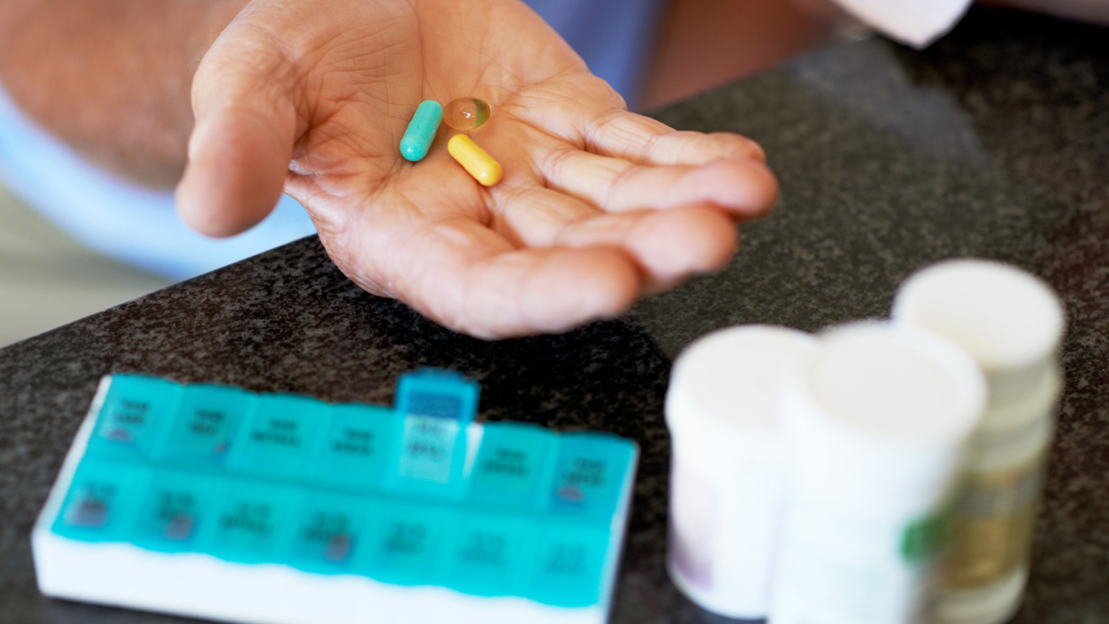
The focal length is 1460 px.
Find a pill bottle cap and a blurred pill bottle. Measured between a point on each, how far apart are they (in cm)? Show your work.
Pill bottle cap: at (880, 412), depth ≈ 34.5 cm
Blurred pill bottle: at (729, 464), depth ≈ 37.7 cm
Offset across the image ≈ 3.6 cm
Depth offset = 37.7 - 34.5 = 3.2 cm
Straight-line distance = √(offset across the image² + depth offset²) = √(3.6² + 3.2²) = 4.8 cm
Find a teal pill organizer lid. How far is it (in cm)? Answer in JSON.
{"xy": [354, 486], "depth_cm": 41.4}
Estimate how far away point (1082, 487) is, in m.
0.450
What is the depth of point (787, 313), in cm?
52.1
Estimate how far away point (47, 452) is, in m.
0.460
